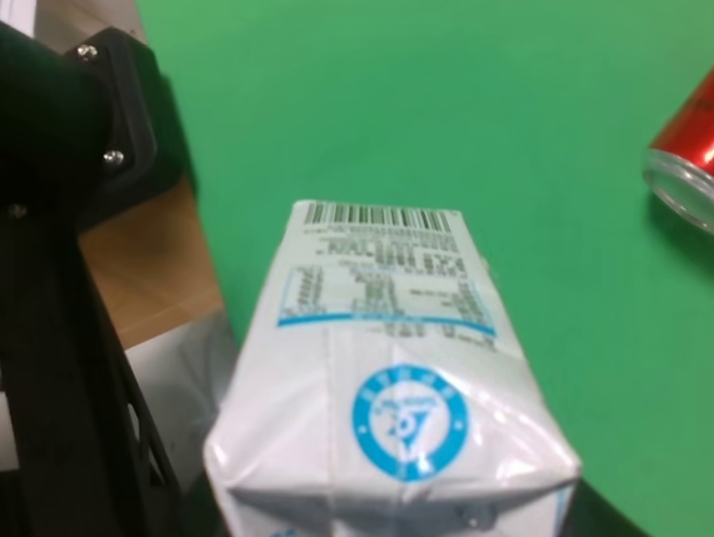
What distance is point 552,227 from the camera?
38.3 centimetres

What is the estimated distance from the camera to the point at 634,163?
37.4 centimetres

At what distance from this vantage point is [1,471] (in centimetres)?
45.1

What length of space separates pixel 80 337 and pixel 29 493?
9.2 centimetres

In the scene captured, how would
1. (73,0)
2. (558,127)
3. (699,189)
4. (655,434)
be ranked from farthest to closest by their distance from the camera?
1. (73,0)
2. (558,127)
3. (655,434)
4. (699,189)

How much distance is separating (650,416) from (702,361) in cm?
3.4

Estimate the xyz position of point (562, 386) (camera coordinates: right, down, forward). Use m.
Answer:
(0.099, 0.057, 0.368)

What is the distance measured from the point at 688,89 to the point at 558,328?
0.130 m

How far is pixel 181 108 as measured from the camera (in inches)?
16.79

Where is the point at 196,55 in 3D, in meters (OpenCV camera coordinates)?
(-0.088, -0.117, 0.422)

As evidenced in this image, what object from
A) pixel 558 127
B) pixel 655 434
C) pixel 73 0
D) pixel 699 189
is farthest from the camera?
pixel 73 0

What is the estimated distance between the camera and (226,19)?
42.0cm

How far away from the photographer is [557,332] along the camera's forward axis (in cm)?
37.3

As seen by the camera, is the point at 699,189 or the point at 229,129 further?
the point at 229,129

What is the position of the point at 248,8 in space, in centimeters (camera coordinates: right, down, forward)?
(-5.9, -14.2, 41.9)

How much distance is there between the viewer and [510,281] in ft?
1.265

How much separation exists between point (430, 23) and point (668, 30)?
11.9 cm

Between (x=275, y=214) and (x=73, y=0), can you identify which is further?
(x=73, y=0)

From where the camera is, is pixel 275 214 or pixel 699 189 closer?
pixel 699 189

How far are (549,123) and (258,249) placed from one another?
0.167 meters

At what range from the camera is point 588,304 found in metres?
0.371

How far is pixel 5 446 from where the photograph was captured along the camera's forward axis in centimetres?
46.2

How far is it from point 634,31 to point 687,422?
0.627 ft
